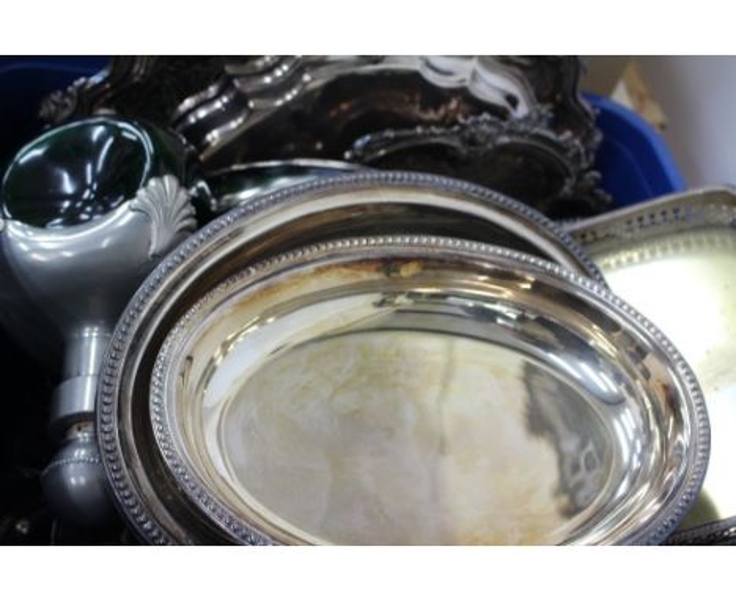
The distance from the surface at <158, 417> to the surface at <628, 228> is thirty-nine centimetres.
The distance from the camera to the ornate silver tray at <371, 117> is one hundred one centimetres.
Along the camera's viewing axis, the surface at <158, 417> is seventy-two centimetres out.
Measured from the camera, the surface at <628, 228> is ninety-seven centimetres away.
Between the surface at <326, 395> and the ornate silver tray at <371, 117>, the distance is twenty-seven centimetres.
